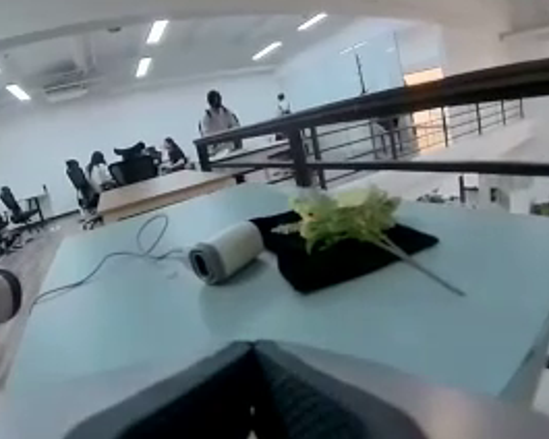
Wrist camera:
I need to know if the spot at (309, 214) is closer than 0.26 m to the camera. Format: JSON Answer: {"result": false}
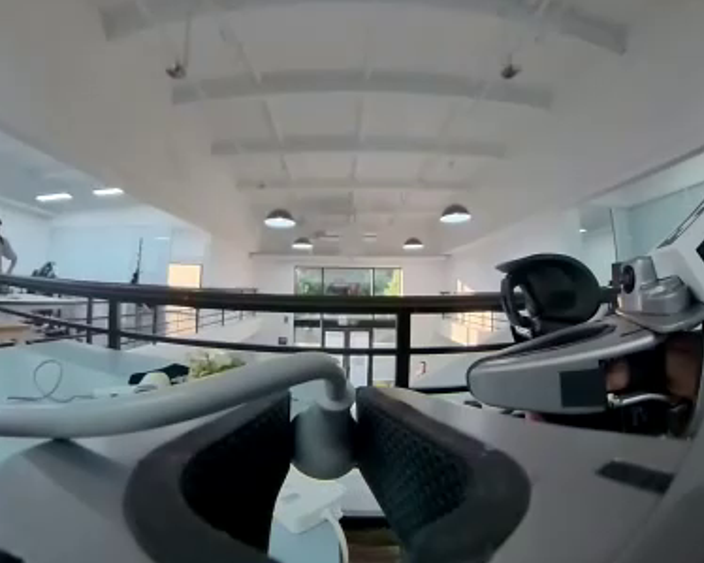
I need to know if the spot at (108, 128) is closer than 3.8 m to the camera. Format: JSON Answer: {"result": true}
